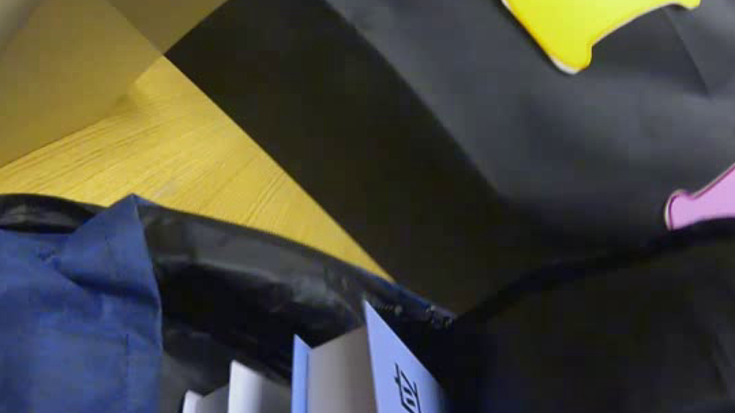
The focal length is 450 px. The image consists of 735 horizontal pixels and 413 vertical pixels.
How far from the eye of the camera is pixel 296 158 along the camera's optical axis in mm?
487

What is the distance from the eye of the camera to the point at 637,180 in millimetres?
456

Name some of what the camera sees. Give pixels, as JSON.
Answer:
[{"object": "schoolbag", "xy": [40, 402]}]

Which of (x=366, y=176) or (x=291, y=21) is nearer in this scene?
(x=291, y=21)

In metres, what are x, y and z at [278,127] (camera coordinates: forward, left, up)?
(0.472, 0.098, 0.103)

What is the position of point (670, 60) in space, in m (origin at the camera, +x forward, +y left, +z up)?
(0.415, -0.367, 0.232)

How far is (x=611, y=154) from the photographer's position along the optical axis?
0.460 metres

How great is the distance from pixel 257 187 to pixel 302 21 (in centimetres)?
20.9

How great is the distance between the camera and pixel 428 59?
441 mm

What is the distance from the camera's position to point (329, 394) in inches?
4.35

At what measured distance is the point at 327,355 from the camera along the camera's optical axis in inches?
4.87

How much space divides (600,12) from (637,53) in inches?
2.80

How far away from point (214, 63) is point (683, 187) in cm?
58.9

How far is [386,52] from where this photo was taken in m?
0.438

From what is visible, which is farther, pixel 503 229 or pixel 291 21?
pixel 503 229

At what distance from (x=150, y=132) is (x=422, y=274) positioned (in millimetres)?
370

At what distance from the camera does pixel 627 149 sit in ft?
1.499
